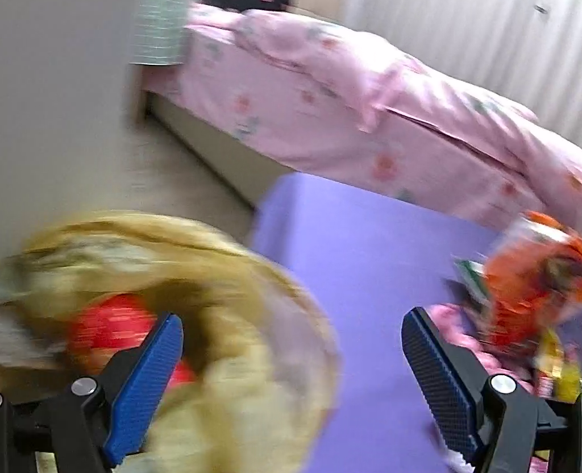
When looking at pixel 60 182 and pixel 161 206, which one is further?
pixel 161 206

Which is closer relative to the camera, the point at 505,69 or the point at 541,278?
the point at 541,278

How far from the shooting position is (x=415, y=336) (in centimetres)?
10.1

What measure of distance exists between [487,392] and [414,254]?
35.8 centimetres

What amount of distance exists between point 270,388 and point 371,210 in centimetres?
32.5

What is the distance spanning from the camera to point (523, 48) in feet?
5.739

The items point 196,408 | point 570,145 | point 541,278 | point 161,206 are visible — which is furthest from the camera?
point 161,206

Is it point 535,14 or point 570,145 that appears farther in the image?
point 535,14

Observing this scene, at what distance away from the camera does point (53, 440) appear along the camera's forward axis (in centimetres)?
5.0

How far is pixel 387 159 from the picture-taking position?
2.732ft

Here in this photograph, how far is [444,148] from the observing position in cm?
72.2

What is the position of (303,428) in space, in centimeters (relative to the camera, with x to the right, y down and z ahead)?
(0.7, 11.1, 18.0)

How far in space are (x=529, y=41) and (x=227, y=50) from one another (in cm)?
204.8

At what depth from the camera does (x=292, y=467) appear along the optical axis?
149 millimetres

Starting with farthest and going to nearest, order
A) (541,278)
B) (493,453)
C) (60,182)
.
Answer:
(541,278) > (60,182) > (493,453)

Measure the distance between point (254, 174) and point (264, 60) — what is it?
0.406 meters

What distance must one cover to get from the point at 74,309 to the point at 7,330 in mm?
58

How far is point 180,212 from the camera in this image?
3.917 feet

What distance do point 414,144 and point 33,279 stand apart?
785 mm

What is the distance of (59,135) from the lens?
0.647 ft

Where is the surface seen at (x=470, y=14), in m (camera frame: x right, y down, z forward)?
(1.327, -1.626, 1.940)

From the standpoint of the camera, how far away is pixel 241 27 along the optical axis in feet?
3.446

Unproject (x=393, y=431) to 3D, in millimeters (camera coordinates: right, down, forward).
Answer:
(73, 141, 215)
